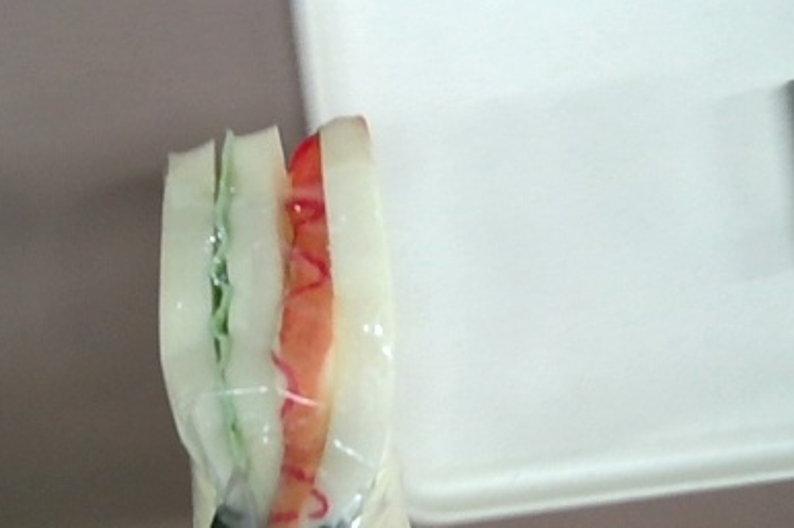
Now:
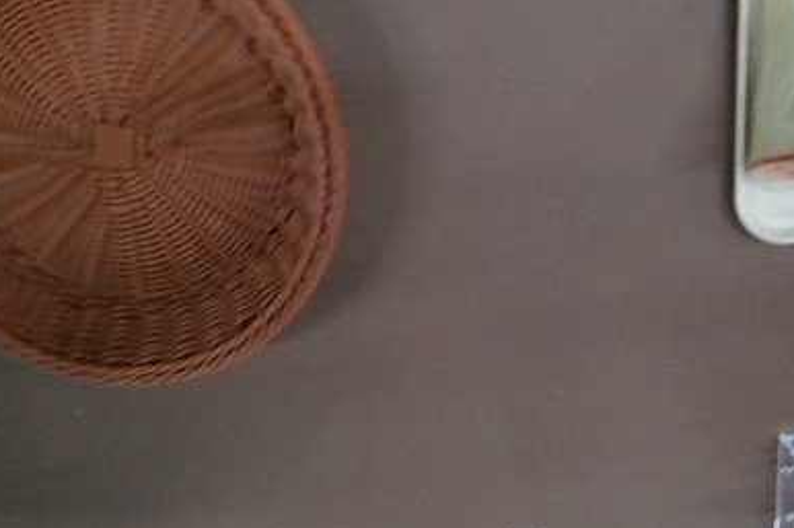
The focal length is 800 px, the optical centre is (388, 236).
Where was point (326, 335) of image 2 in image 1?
out of view
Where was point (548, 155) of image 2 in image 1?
[77, 398]
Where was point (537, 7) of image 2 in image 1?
[27, 183]
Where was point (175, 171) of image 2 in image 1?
out of view
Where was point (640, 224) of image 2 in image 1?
hidden
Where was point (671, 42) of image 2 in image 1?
hidden
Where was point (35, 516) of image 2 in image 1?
out of view
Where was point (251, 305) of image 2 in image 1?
out of view
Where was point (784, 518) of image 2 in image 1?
out of view
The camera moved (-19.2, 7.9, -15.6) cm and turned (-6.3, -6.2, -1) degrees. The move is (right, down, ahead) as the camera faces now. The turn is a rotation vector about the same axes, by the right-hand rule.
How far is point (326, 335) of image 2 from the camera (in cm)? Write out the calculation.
Same point in image 1: out of view, so can't triangulate
Depth by eye ≈ 55.3 cm
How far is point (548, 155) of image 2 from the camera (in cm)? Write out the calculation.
Same point in image 1: (77, 398)
Lens distortion: small
With the camera's turn undone = (77, 398) rotated by (6.3, 6.2, 1) degrees = (175, 300)
Parallax in x = 175 - 548 = -373 px
Pixels from centre = 175 - 388 = -213 px
Depth = (focal length · move right - pixels from centre · move ahead) / parallax = (800 · (-19.2) - (-213) · (-15.6)) / (-373) = (-15360 - 3322.8) / (-373) = -18682.8 / (-373) = 50.1 cm
